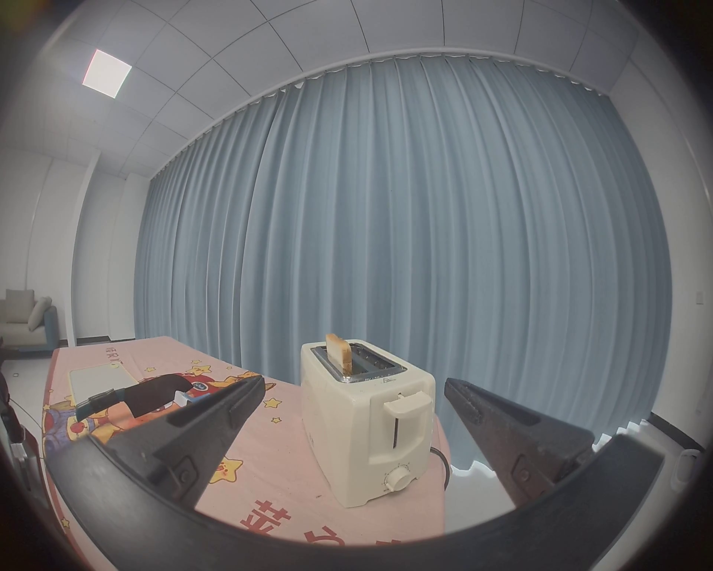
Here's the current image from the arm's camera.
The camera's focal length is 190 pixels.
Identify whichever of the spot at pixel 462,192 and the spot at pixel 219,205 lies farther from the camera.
spot at pixel 219,205
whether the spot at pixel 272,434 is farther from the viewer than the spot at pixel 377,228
no
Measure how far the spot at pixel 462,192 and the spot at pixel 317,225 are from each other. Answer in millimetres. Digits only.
757
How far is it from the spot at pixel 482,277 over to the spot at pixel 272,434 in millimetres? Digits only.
912
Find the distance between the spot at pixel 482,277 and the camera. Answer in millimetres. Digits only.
768
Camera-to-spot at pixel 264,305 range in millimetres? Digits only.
1086
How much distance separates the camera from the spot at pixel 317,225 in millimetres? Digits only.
1006
